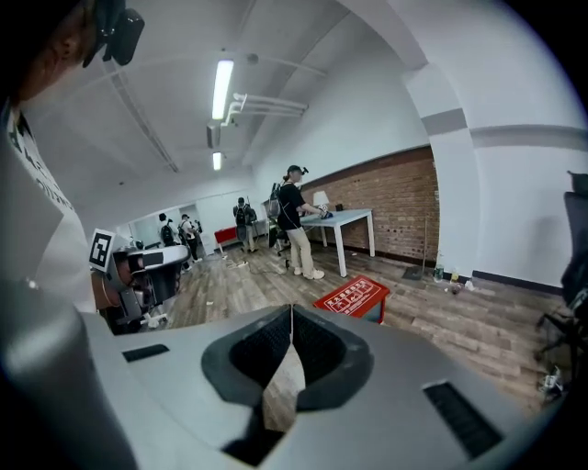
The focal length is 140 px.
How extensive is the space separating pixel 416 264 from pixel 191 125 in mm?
4785

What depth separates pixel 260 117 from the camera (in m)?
2.426

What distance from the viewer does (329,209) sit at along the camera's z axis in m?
2.591

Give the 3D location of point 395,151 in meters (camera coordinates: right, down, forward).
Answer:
(1.146, -0.970, 1.211)

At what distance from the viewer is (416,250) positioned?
1.424 metres

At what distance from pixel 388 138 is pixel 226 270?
3459mm

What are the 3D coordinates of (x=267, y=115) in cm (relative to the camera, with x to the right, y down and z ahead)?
(-53.0, -258.4, 234.6)

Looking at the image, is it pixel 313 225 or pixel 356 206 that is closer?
pixel 313 225

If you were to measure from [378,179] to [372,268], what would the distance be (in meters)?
1.197

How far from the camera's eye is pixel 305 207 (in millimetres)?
1686

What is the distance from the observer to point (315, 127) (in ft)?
6.606

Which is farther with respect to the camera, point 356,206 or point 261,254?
point 261,254

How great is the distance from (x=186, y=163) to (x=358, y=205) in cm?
526.7

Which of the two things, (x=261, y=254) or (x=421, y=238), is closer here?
(x=421, y=238)

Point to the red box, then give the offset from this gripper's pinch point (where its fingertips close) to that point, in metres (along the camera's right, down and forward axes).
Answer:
[351,296], offset (0.290, 0.232, 0.516)

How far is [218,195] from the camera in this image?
4749 millimetres

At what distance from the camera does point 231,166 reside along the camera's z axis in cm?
477.5

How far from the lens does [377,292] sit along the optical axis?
61.1 cm
